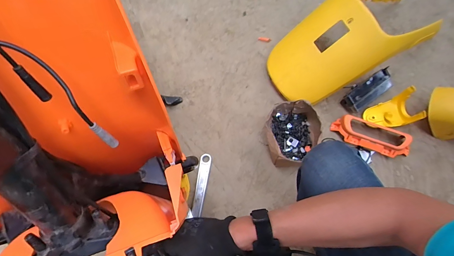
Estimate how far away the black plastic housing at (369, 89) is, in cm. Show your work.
Edges: (343, 107), (390, 74)
Real size ~ 20.8 cm
Size in the image = sqrt((390 - 343)**2 + (107 - 74)**2) = 57 px
Focal length ~ 250 px
Distance from the camera = focal length * real size / size in the image = 250 * 20.8 / 57 = 91.2 cm
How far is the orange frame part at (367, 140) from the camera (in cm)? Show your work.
Edges: (331, 123), (409, 149)
Real size ~ 28.2 cm
Size in the image = sqrt((409 - 331)**2 + (149 - 123)**2) = 82 px
Distance from the camera = focal length * real size / size in the image = 250 * 28.2 / 82 = 86.0 cm
